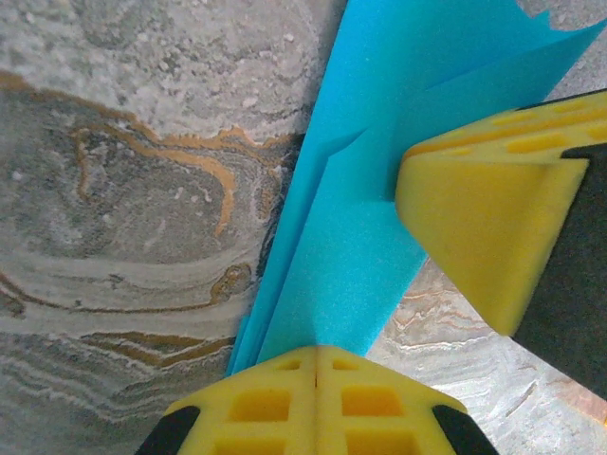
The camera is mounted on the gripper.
Measured from the camera, the spot at pixel [538, 149] is 72 millimetres away.
Of the spot at pixel [374, 240] and the spot at pixel [131, 409], the more distant from the viewpoint is the spot at pixel [374, 240].
Between the spot at pixel [413, 52] and the spot at pixel [70, 392], the one that comes first in depth is the spot at pixel [70, 392].
The spot at pixel [554, 147] has a depth from the camera of 70 millimetres.
